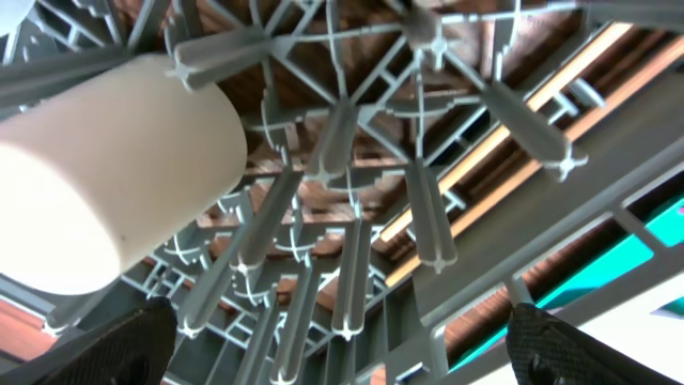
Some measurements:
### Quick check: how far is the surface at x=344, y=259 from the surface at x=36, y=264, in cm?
12.5 cm

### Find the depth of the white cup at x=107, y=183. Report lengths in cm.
10.4 cm

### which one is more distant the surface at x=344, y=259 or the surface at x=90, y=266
the surface at x=344, y=259

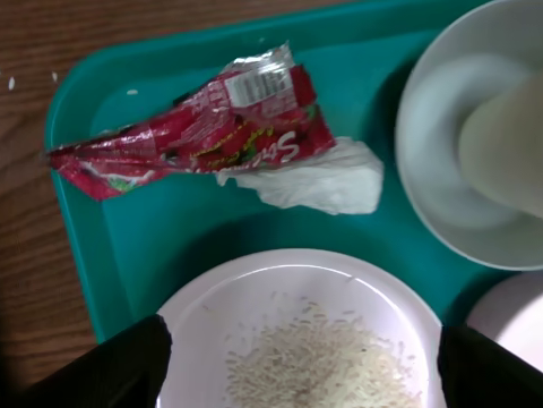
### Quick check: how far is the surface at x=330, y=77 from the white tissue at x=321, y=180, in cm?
6.7 cm

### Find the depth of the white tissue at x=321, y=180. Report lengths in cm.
17.1 cm

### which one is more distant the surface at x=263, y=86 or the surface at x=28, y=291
the surface at x=28, y=291

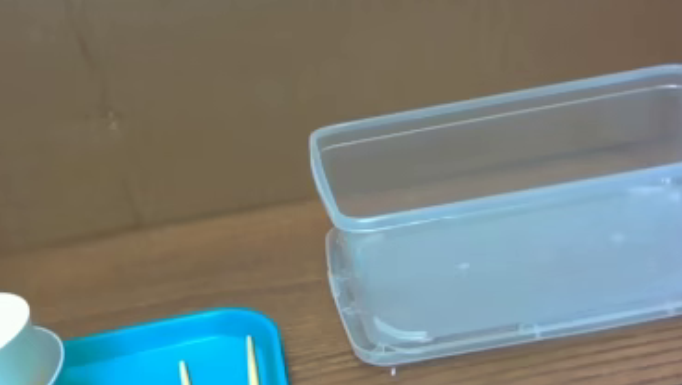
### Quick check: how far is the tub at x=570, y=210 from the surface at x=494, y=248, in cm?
4.7 cm

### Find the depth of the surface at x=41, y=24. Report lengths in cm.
53.4 cm

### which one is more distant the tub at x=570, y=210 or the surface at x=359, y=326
the surface at x=359, y=326

